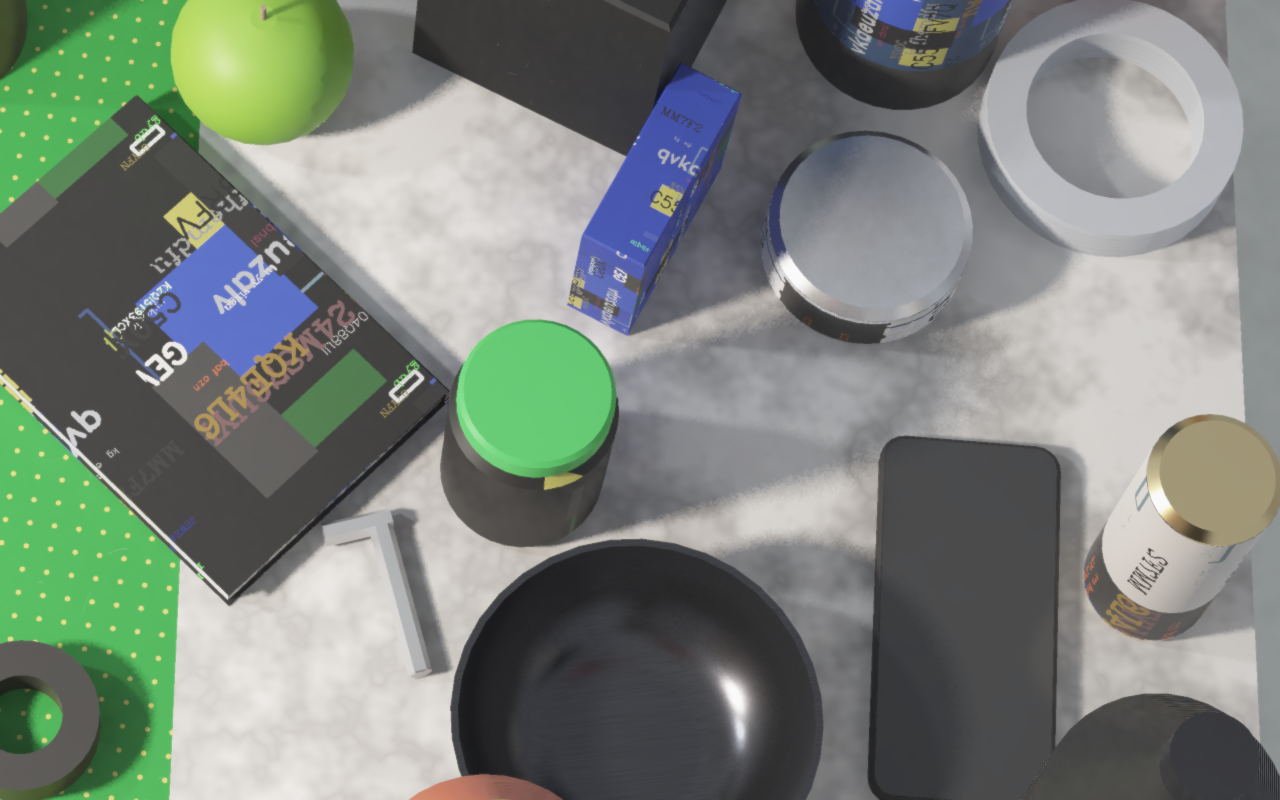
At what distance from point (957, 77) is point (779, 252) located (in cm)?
11.6

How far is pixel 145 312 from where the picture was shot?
67.27 inches

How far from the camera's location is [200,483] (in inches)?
66.37

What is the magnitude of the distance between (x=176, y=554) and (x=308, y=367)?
93mm

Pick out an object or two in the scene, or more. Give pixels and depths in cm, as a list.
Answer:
- phone [963,619]: 170.3 cm
- jar [529,433]: 161.7 cm

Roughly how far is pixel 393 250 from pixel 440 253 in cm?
2.0

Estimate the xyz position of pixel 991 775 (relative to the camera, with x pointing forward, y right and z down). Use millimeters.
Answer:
(1681, 141, 150)

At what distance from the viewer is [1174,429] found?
63.22 inches

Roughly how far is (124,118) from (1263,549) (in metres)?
0.91

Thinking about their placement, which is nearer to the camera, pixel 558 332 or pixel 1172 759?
pixel 1172 759

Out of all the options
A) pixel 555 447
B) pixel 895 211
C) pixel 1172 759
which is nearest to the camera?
pixel 1172 759

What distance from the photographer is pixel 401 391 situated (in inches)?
67.21

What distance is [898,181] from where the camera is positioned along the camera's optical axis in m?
1.74

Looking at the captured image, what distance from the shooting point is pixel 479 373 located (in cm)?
162.3

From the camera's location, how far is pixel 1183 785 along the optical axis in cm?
137.0

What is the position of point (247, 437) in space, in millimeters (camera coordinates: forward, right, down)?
(1694, -158, 15)

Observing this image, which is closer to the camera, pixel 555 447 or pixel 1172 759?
pixel 1172 759

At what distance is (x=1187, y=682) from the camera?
1.71 m
